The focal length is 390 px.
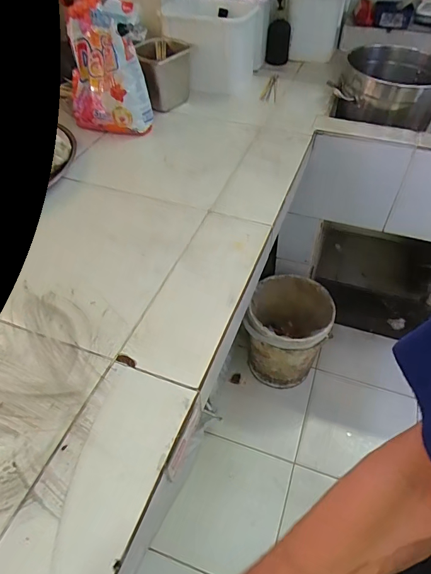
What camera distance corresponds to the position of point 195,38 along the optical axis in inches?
51.76

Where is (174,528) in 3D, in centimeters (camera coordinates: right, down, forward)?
(-13.6, 79.4, 124.8)

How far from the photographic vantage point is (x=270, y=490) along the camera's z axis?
1351mm

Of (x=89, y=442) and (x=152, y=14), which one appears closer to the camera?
(x=89, y=442)

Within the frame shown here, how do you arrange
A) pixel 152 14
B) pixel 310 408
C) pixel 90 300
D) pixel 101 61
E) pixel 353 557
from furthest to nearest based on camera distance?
pixel 310 408 → pixel 152 14 → pixel 101 61 → pixel 90 300 → pixel 353 557

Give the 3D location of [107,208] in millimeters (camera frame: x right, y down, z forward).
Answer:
(-234, -171, 847)

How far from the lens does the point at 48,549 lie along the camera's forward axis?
445 mm

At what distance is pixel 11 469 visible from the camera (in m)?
0.499

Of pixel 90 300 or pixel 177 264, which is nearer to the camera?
pixel 90 300

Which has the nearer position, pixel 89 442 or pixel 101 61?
pixel 89 442

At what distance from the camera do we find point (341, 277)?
2.006 meters

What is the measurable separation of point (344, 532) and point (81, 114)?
112.1 cm

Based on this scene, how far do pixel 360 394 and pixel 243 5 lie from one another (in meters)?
1.481

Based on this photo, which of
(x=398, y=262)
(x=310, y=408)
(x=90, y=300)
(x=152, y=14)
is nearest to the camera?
(x=90, y=300)

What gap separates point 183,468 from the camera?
4.325 feet

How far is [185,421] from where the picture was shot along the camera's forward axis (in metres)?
0.547

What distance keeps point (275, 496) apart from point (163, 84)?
140.2 cm

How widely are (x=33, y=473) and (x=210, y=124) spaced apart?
38.21 inches

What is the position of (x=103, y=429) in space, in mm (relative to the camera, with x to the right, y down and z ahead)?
(-157, 200, 536)

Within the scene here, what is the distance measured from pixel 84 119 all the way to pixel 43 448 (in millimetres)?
884

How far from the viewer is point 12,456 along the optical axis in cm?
51.2

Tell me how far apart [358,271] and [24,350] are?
67.32 inches

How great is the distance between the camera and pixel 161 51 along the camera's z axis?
118.9cm
